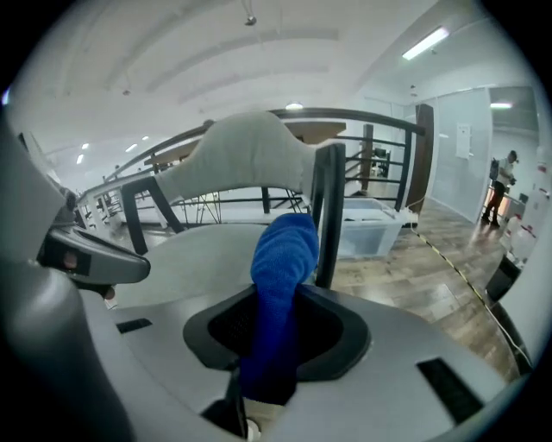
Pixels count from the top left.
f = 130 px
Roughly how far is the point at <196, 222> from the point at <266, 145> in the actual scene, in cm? About 130.7 centimeters
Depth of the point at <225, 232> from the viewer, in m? About 0.344 meters
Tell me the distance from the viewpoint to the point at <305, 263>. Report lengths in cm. About 11.1 centimeters
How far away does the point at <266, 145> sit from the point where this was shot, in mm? About 371 millimeters
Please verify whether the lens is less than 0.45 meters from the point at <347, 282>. No
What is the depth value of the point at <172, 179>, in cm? About 34.4 centimeters
